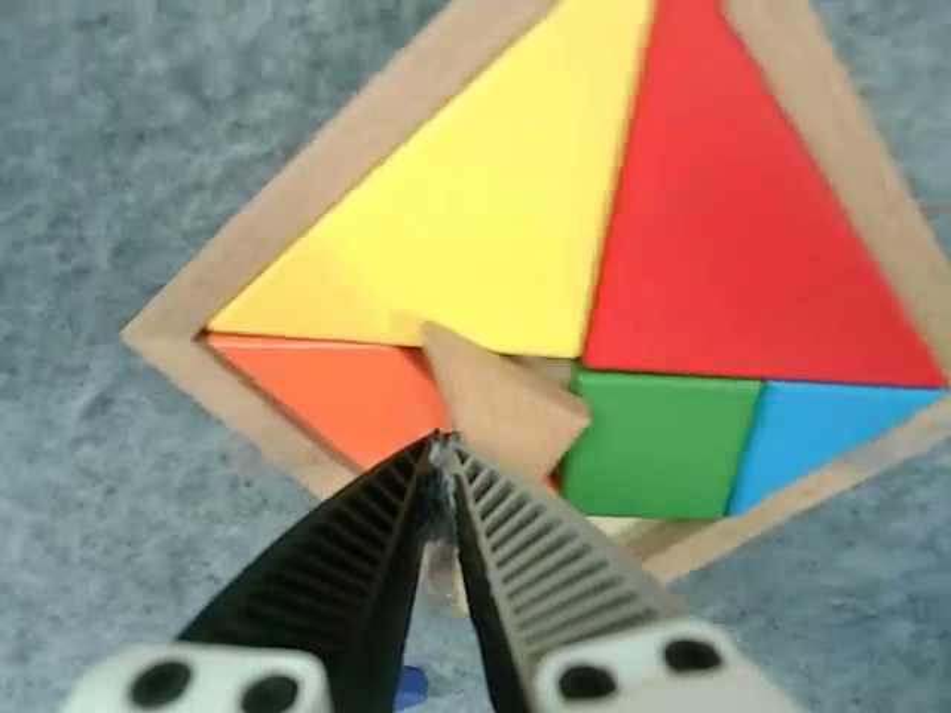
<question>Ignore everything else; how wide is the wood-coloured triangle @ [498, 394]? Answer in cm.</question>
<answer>1.8cm</answer>
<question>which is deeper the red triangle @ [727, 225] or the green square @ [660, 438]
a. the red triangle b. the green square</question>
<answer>b. the green square</answer>
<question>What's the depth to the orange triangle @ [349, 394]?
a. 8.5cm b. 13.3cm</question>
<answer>b. 13.3cm</answer>
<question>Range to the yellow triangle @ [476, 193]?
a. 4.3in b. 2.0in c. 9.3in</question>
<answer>a. 4.3in</answer>
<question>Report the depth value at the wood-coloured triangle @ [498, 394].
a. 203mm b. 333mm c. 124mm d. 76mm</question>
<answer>c. 124mm</answer>
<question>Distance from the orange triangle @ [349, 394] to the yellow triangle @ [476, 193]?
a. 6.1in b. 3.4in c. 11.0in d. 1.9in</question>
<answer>d. 1.9in</answer>
